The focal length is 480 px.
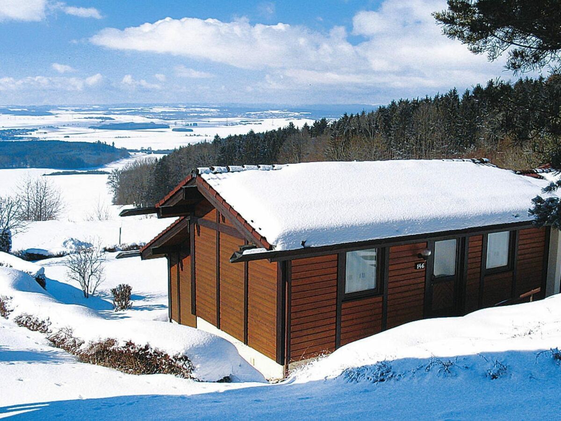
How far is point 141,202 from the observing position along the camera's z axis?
251 ft

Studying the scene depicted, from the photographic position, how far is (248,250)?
7.31 meters

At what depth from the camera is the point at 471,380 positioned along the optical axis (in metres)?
5.25

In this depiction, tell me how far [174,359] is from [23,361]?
2.53 metres

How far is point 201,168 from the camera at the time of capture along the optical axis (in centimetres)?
948

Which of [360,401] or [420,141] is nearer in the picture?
[360,401]

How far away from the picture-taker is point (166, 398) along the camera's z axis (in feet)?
18.6

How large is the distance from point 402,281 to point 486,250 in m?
2.35

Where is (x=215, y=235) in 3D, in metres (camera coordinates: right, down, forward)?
(-1.35, 0.52, 9.95)

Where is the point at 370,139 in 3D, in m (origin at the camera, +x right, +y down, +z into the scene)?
(9.84, -7.84, 52.34)

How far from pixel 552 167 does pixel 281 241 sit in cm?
448

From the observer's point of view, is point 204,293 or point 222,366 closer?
point 222,366

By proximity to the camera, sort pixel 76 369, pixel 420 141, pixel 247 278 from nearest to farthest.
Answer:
pixel 76 369
pixel 247 278
pixel 420 141

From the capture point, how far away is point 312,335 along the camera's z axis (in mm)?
8250

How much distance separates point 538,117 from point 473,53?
174cm

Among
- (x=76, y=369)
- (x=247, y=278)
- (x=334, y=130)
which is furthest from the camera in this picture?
(x=334, y=130)

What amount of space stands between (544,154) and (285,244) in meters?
4.49

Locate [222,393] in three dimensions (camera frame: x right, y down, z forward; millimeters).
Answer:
(-732, 2320, 6035)

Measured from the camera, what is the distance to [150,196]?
74.9 m

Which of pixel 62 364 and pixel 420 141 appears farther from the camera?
pixel 420 141

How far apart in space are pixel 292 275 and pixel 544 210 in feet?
14.5

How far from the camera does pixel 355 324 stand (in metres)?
8.66

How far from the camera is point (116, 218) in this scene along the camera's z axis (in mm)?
56031
